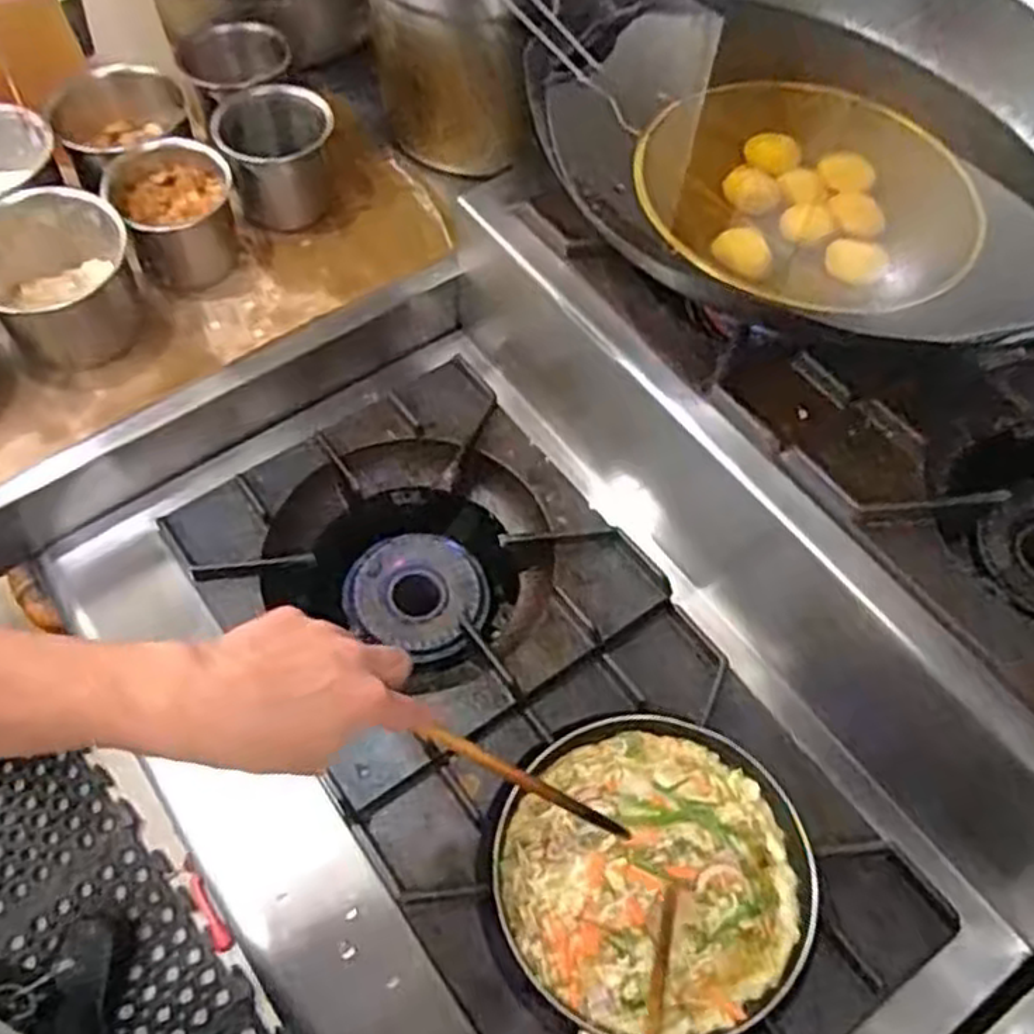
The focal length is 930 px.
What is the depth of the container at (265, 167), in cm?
81.5
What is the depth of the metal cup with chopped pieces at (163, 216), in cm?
77.4
